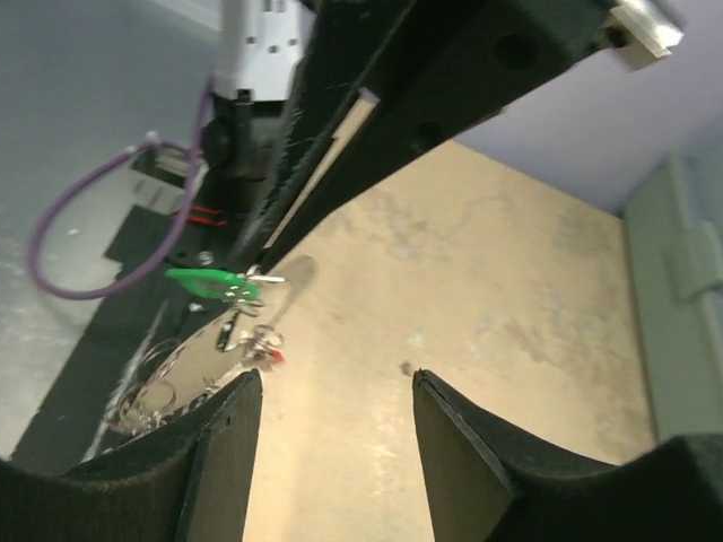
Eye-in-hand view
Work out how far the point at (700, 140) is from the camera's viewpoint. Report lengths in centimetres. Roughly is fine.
68 centimetres
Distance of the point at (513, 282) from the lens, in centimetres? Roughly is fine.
61 centimetres
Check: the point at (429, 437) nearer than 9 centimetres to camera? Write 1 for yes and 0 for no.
0
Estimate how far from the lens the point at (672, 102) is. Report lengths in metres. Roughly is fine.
0.66 metres
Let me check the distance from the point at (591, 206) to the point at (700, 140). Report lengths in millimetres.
159 millimetres
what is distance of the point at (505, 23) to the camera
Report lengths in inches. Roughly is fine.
4 inches
